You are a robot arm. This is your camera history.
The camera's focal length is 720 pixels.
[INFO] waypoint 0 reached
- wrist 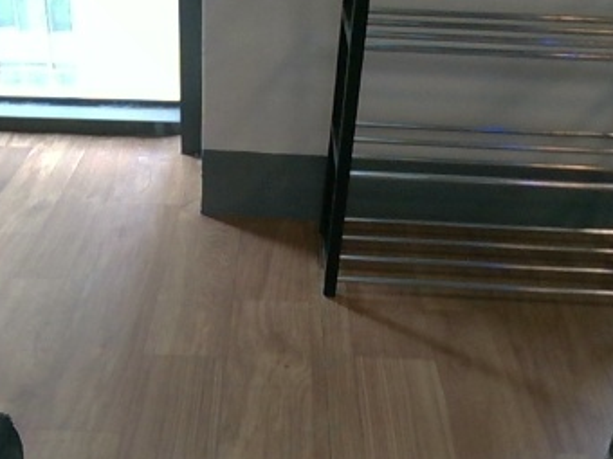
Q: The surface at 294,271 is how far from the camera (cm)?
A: about 106.2 centimetres
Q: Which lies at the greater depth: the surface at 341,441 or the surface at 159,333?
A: the surface at 159,333
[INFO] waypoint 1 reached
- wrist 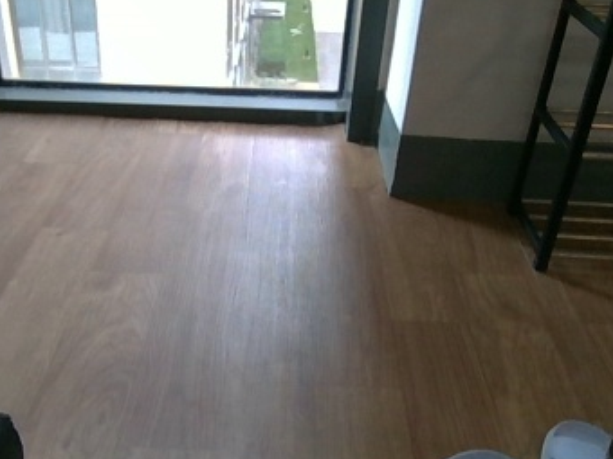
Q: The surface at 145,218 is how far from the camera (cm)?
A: about 115.7 centimetres
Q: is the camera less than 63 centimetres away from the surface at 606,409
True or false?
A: false
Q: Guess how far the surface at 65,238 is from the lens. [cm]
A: about 108.6 centimetres
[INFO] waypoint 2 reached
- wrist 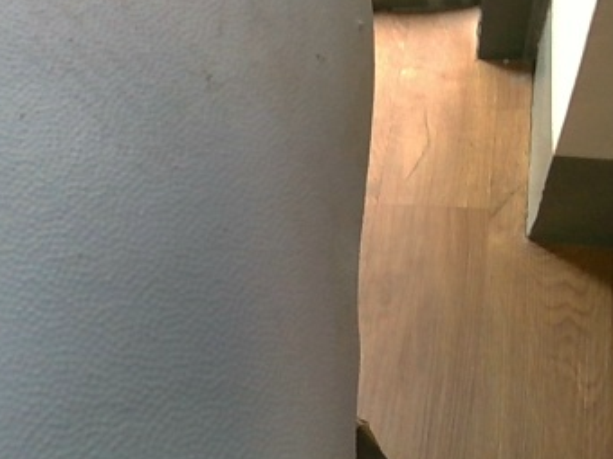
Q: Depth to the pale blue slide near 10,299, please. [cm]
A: about 5.9 centimetres
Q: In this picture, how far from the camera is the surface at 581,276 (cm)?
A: about 64.6 centimetres
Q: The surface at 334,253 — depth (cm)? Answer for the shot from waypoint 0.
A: about 101.1 centimetres
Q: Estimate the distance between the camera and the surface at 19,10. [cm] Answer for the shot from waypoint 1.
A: about 166.2 centimetres
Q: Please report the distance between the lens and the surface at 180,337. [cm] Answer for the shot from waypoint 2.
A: about 6.2 centimetres
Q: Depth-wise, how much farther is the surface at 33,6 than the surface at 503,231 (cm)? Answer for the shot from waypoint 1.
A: about 47.2 centimetres
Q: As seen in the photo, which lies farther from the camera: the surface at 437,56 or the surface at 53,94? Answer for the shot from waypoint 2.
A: the surface at 437,56
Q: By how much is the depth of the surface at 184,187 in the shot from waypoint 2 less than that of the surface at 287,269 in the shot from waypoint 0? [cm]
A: 99.6 centimetres
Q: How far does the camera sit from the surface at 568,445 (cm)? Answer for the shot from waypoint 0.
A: about 77.5 centimetres
